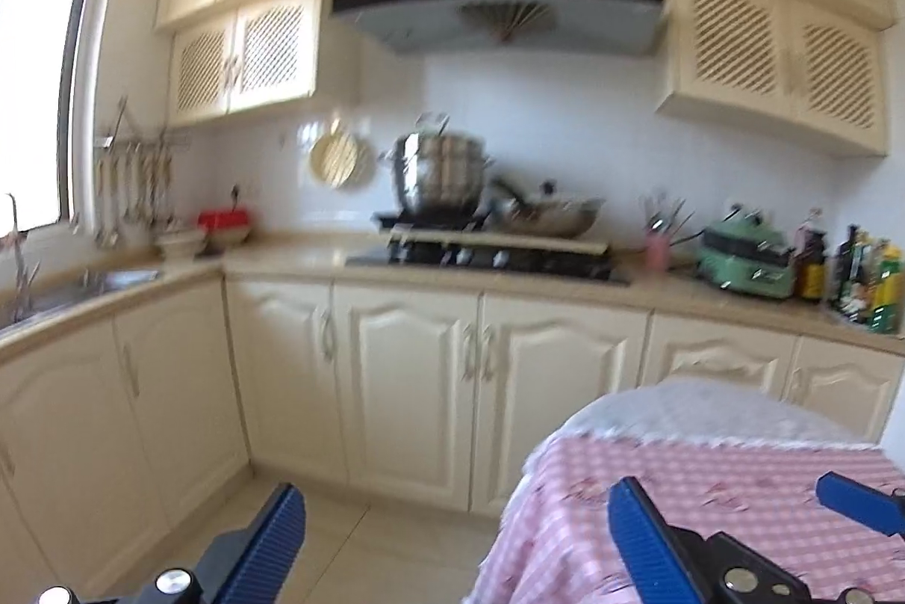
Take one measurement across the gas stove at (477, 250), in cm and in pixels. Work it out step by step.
True size ~ 70.0 cm
Edge pixels: (385, 243), (613, 261)
Size in pixels = sqrt((613 - 385)**2 + (261 - 243)**2) = 229 px
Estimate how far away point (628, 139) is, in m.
1.334
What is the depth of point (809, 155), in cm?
114.1
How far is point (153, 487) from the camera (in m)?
1.063
